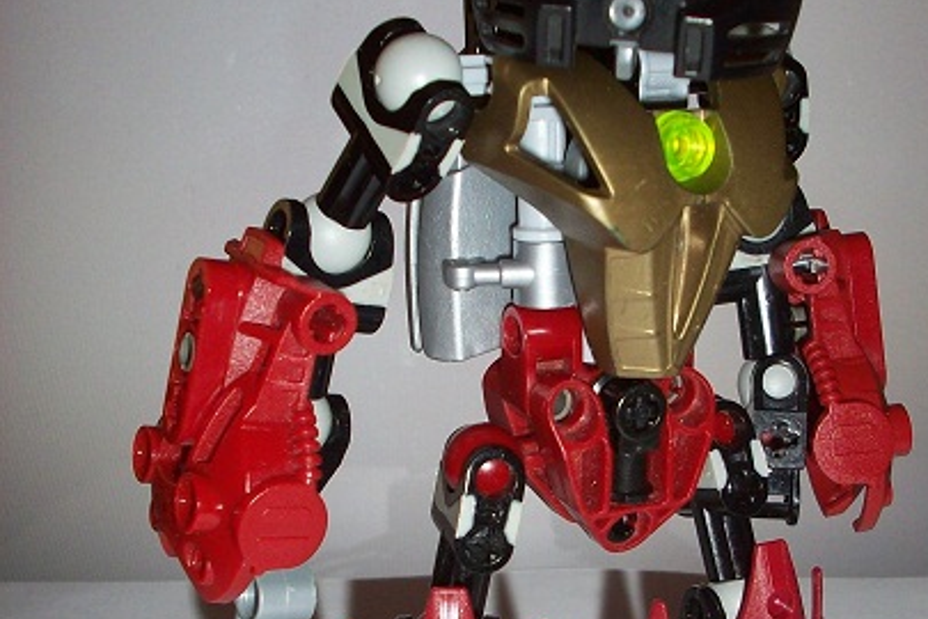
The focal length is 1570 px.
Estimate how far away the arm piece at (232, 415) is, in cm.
20.3
